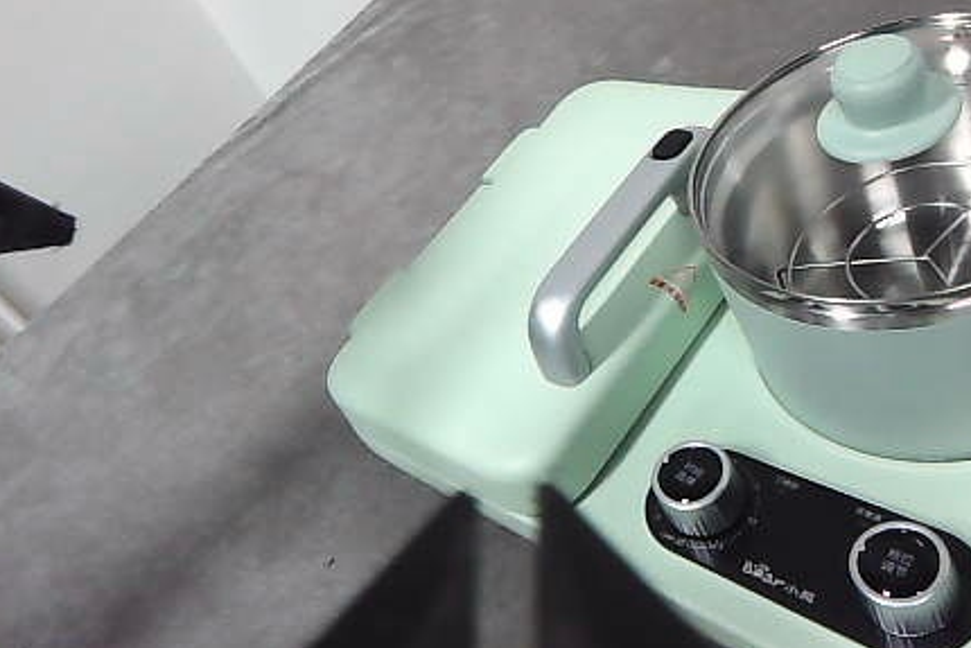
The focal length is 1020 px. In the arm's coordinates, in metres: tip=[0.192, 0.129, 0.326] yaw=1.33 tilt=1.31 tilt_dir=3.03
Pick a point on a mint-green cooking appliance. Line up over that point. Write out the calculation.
Mint-green cooking appliance: at (622, 328)
Spot straight below the gripper: below the picture
Gap right in the picture ≈ -0.037 m
Gap up in the picture ≈ 0.263 m
Picture right, in the arm's axes = (cos(yaw), sin(yaw)) = (cos(1.33), sin(1.33)) = (0.238, 0.971)
Picture up, in the arm's axes = (-sin(yaw), cos(yaw)) = (-0.971, 0.238)
Move = gap right × picture right + gap up × picture up = -0.037 × (0.238, 0.971) + 0.263 × (-0.971, 0.238) = (-0.264, 0.027) m
Target = tip + move = (0.192, 0.129) + (-0.264, 0.027) = (-0.072, 0.156) m
Distance to move = √((-0.264)² + 0.027²) = 0.265 m
Lined up before moving (within 0.02 m)? 0.265 ≥ 0.02, so no
